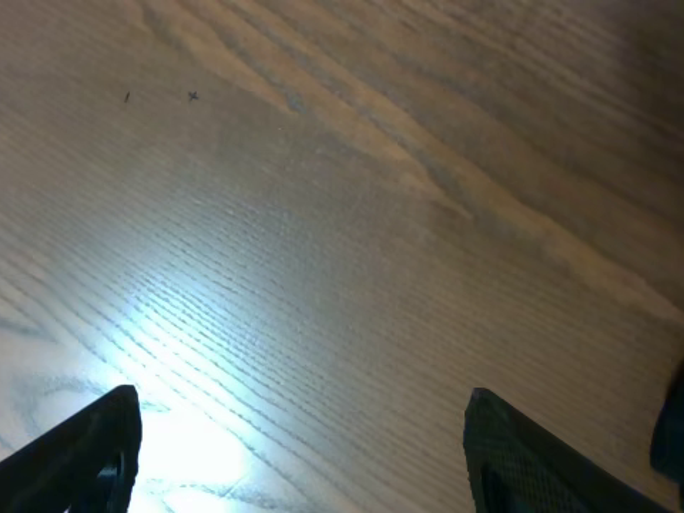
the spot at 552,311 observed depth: 0.247 meters
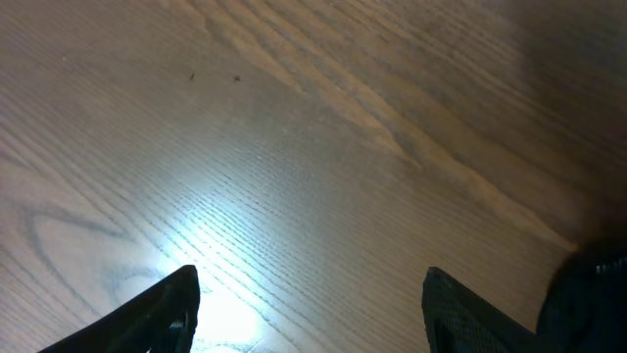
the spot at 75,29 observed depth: 0.268 meters
